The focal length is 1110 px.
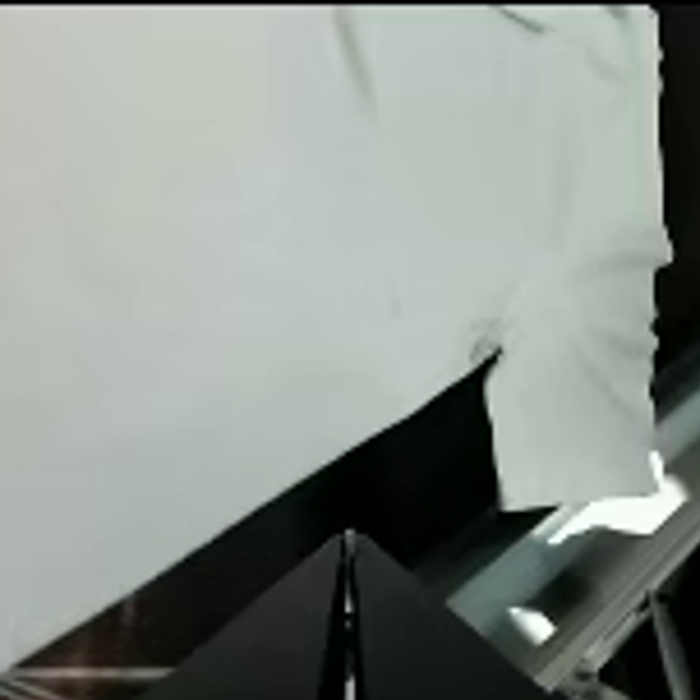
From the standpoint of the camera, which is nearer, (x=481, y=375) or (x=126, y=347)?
(x=126, y=347)

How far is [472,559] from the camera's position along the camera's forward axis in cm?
69.4

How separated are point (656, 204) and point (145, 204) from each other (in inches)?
18.62

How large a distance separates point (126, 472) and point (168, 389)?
0.045 metres

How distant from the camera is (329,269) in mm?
612

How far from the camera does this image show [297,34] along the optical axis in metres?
0.596

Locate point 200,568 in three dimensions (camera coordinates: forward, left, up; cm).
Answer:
(54.3, 7.4, -10.9)

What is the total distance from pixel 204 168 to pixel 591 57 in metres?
0.370

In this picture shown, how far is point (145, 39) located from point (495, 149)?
276mm

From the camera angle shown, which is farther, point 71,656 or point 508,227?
point 508,227

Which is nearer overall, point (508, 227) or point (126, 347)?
point (126, 347)

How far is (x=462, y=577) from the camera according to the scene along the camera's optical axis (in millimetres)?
682

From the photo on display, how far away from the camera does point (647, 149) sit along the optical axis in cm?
85.3

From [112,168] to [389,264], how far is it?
192mm

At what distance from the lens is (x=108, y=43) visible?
510 mm

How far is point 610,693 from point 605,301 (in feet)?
0.896

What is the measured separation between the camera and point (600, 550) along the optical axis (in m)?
0.787

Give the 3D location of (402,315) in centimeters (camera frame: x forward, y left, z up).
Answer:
(65.5, -3.1, 2.0)

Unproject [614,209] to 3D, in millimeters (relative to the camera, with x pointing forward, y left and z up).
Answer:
(829, -197, 104)

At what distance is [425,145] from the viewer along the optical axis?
67.5cm

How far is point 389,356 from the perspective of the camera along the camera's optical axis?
25.40 inches
